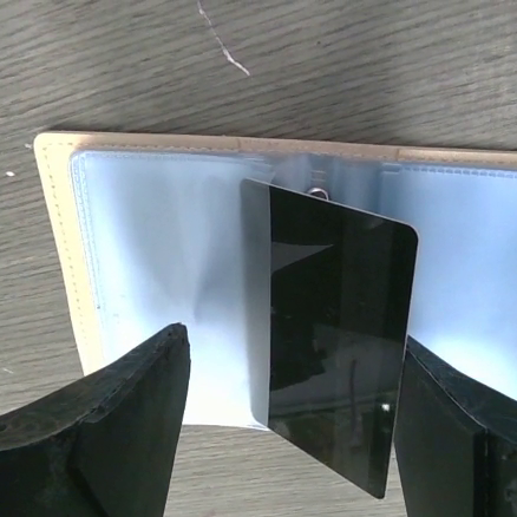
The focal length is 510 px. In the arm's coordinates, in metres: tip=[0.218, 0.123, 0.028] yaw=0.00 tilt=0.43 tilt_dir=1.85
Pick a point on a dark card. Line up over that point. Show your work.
Dark card: at (335, 295)
Spot straight below the gripper: (285, 342)
Error right in the picture ≈ 0.014 m
Error up in the picture ≈ 0.018 m
Picture right, in the arm's axes = (cos(yaw), sin(yaw)) = (cos(0.00), sin(0.00)) = (1.000, 0.000)
Picture up, in the arm's axes = (-sin(yaw), cos(yaw)) = (0.000, 1.000)
Move = error right * picture right + error up * picture up = 0.014 * (1.000, 0.000) + 0.018 * (0.000, 1.000) = (0.014, 0.018) m
Goal = tip + move = (0.218, 0.123) + (0.014, 0.018) = (0.232, 0.141) m
Distance to move = sqrt(0.014^2 + 0.018^2) = 0.023 m
Lined up to begin with (within 0.02 m)? 0.023 >= 0.02, so no
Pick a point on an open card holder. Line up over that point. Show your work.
Open card holder: at (146, 236)
Spot straight below the gripper: (285, 342)
Error right in the picture ≈ -0.045 m
Error up in the picture ≈ 0.025 m
Picture right, in the arm's axes = (cos(yaw), sin(yaw)) = (cos(0.00), sin(0.00)) = (1.000, 0.000)
Picture up, in the arm's axes = (-sin(yaw), cos(yaw)) = (0.000, 1.000)
Move = error right * picture right + error up * picture up = -0.045 * (1.000, 0.000) + 0.025 * (0.000, 1.000) = (-0.045, 0.025) m
Goal = tip + move = (0.218, 0.123) + (-0.045, 0.025) = (0.173, 0.148) m
Distance to move = sqrt((-0.045)^2 + 0.025^2) = 0.051 m
Lined up to begin with (within 0.02 m)? 0.051 >= 0.02, so no
